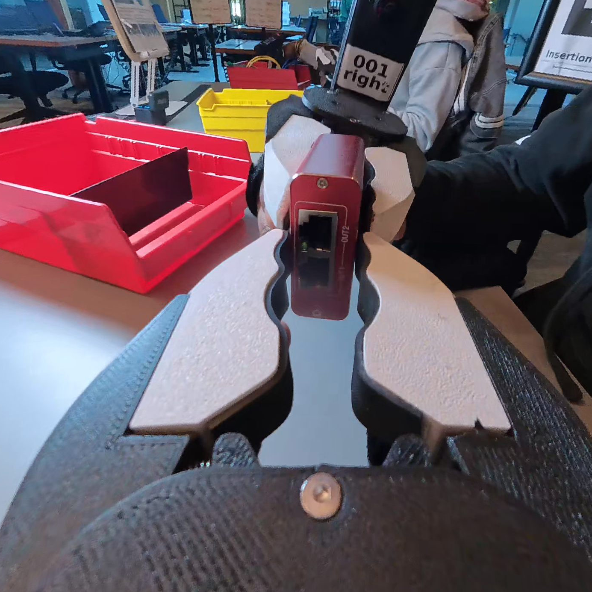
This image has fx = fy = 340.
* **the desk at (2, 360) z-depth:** 300 millimetres.
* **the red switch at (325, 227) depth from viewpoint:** 119 millimetres.
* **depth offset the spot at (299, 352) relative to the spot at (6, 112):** -3285 millimetres.
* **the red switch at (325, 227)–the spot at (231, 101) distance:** 890 millimetres.
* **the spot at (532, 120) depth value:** 2773 millimetres.
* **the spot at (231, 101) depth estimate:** 851 millimetres.
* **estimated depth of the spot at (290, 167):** 152 millimetres.
